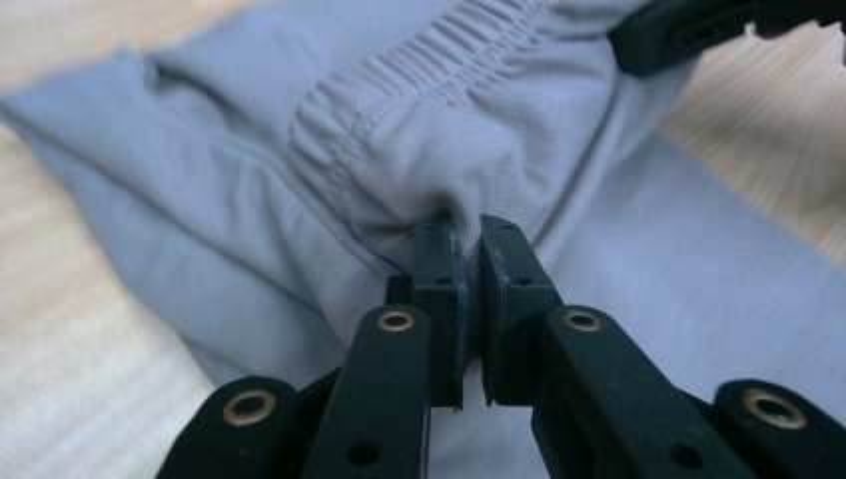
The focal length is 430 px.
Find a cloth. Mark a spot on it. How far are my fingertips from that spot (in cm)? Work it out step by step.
Where the fingertips would meet: pixel (460, 268), depth ~ 11.4 cm
Cloth: pixel (254, 150), depth ~ 16.0 cm
Forward = object depth - fingertip depth = 16.0 - 11.4 = 4.6 cm
Right of the fingertips ~ -7.2 cm
Down from the fingertips ~ -4.1 cm
Straight-line distance = sqrt(forward**2 + right**2 + down**2) = sqrt(4.6**2 + (-7.2)**2 + (-4.1)**2) = 9.5 cm
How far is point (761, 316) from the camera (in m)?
0.166
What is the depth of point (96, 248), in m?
0.146
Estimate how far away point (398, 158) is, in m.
0.107
